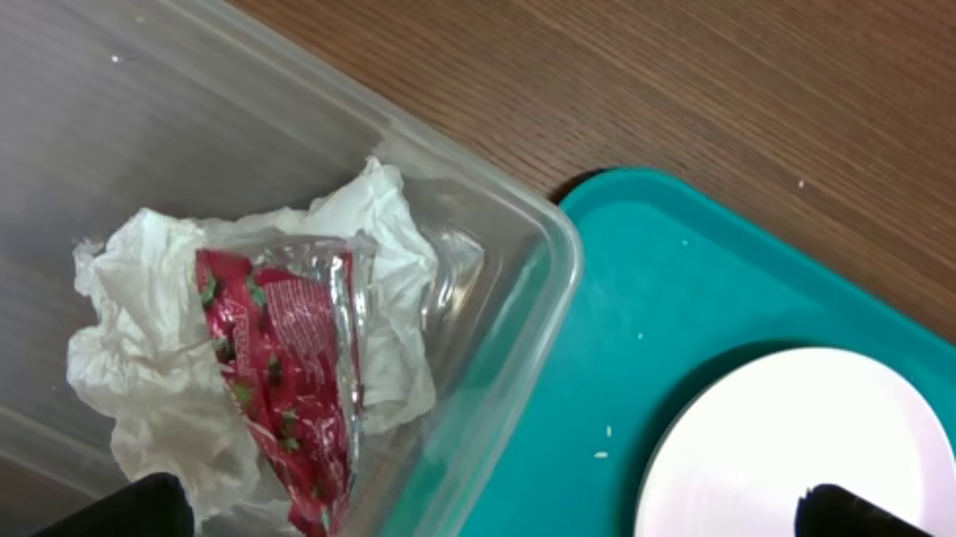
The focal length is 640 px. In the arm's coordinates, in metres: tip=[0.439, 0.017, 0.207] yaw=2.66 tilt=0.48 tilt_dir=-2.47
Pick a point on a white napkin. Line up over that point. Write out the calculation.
White napkin: pixel (143, 371)
Where the gripper would land: (407, 354)
Error right in the image ≈ -0.102 m
Error up in the image ≈ -0.005 m
Image right, in the arm's axes = (cos(yaw), sin(yaw)) = (cos(2.66), sin(2.66)) = (-0.886, 0.463)
Image up, in the arm's axes = (-sin(yaw), cos(yaw)) = (-0.463, -0.886)
Move = error right · image right + error up · image up = -0.102 · (-0.886, 0.463) + (-0.005) · (-0.463, -0.886) = (0.093, -0.043) m
Goal = tip + move = (0.439, 0.017) + (0.093, -0.043) = (0.532, -0.026) m
Distance to move = √(0.093² + (-0.043)²) = 0.102 m
Already lined up (within 0.02 m)? 0.102 ≥ 0.02, so no
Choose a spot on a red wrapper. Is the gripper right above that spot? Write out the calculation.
Red wrapper: pixel (283, 294)
Where the gripper would land: (407, 354)
Error right in the image ≈ -0.048 m
Error up in the image ≈ 0.026 m
Image right, in the arm's axes = (cos(yaw), sin(yaw)) = (cos(2.66), sin(2.66)) = (-0.886, 0.463)
Image up, in the arm's axes = (-sin(yaw), cos(yaw)) = (-0.463, -0.886)
Move = error right · image right + error up · image up = -0.048 · (-0.886, 0.463) + 0.026 · (-0.463, -0.886) = (0.030, -0.045) m
Goal = tip + move = (0.439, 0.017) + (0.030, -0.045) = (0.469, -0.028) m
Distance to move = √(0.030² + (-0.045)²) = 0.054 m
Lined up (within 0.02 m)? 0.054 ≥ 0.02, so no
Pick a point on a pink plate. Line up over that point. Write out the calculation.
Pink plate: pixel (813, 418)
Where the gripper would land: (407, 354)
Error right in the image ≈ 0.217 m
Error up in the image ≈ -0.041 m
Image right, in the arm's axes = (cos(yaw), sin(yaw)) = (cos(2.66), sin(2.66)) = (-0.886, 0.463)
Image up, in the arm's axes = (-sin(yaw), cos(yaw)) = (-0.463, -0.886)
Move = error right · image right + error up · image up = 0.217 · (-0.886, 0.463) + (-0.041) · (-0.463, -0.886) = (-0.173, 0.137) m
Goal = tip + move = (0.439, 0.017) + (-0.173, 0.137) = (0.266, 0.154) m
Distance to move = √((-0.173)² + 0.137²) = 0.221 m
Already lined up (within 0.02 m)? 0.221 ≥ 0.02, so no
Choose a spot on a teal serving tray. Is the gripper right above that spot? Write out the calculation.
Teal serving tray: pixel (700, 294)
Where the gripper would land: (407, 354)
Error right in the image ≈ 0.152 m
Error up in the image ≈ 0.024 m
Image right, in the arm's axes = (cos(yaw), sin(yaw)) = (cos(2.66), sin(2.66)) = (-0.886, 0.463)
Image up, in the arm's axes = (-sin(yaw), cos(yaw)) = (-0.463, -0.886)
Move = error right · image right + error up · image up = 0.152 · (-0.886, 0.463) + 0.024 · (-0.463, -0.886) = (-0.146, 0.049) m
Goal = tip + move = (0.439, 0.017) + (-0.146, 0.049) = (0.293, 0.066) m
Distance to move = √((-0.146)² + 0.049²) = 0.154 m
Lined up (within 0.02 m)? 0.154 ≥ 0.02, so no
